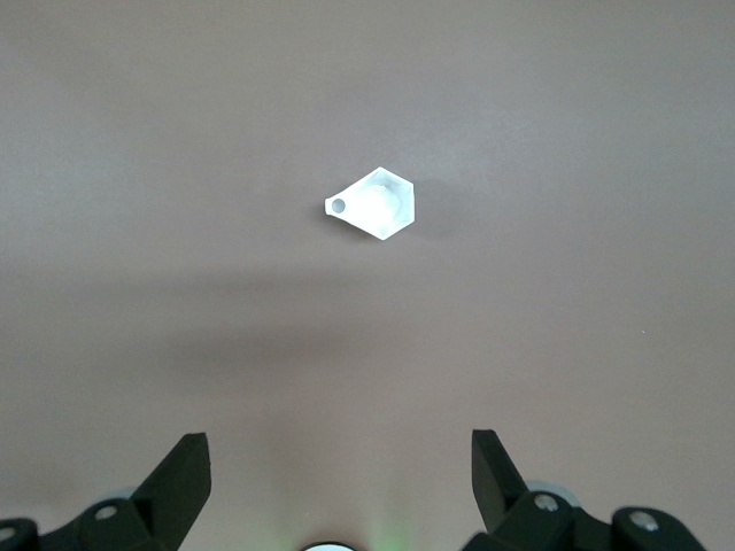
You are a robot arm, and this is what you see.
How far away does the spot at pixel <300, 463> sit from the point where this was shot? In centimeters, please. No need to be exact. 70 cm
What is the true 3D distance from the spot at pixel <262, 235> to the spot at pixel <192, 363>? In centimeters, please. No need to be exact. 23 cm
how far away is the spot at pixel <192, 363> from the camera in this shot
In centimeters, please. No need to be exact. 68 cm
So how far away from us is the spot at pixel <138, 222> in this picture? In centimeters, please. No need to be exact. 64 cm
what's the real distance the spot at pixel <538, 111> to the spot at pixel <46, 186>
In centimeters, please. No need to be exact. 71 cm
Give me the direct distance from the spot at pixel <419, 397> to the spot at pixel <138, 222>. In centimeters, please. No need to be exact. 49 cm
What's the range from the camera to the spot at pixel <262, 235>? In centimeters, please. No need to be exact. 64 cm
